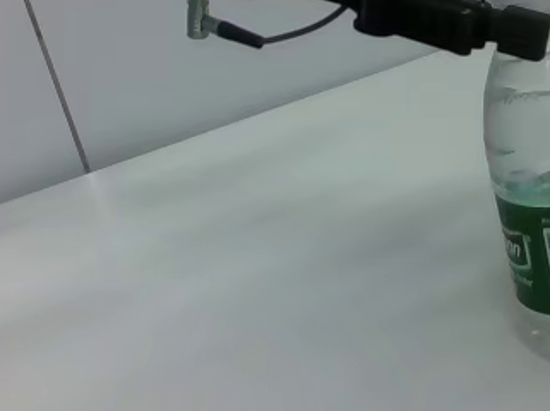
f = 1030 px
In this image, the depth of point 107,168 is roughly 92.7 centimetres.
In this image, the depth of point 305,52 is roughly 97.1 centimetres.
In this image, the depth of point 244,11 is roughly 93.9 centimetres.
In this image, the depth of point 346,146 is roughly 81.7 centimetres.
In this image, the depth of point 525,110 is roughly 42.4 centimetres.
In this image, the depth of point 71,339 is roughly 63.0 centimetres.
